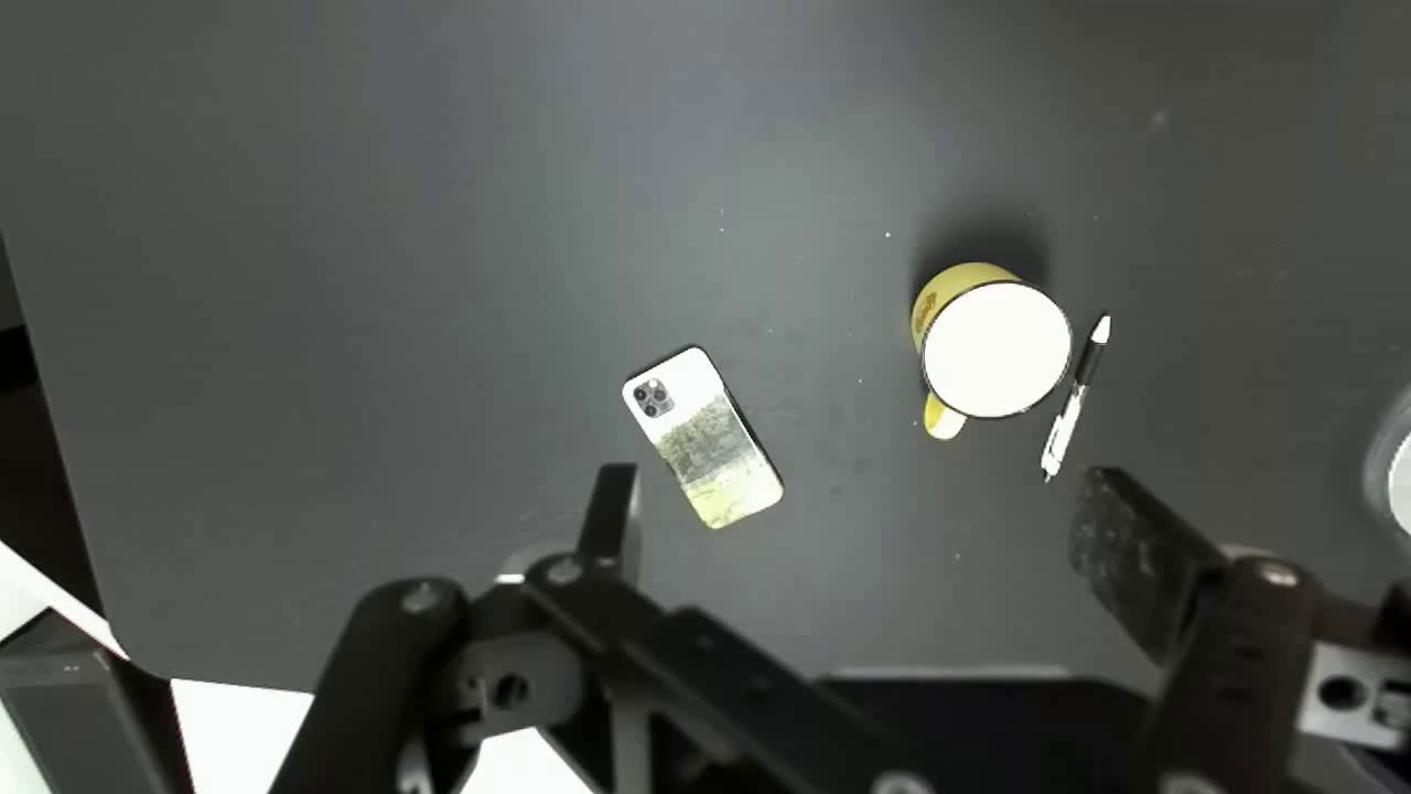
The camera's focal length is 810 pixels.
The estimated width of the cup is 9.8 cm.
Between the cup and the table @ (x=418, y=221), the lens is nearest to the cup.
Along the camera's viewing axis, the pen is 62.3 cm out.
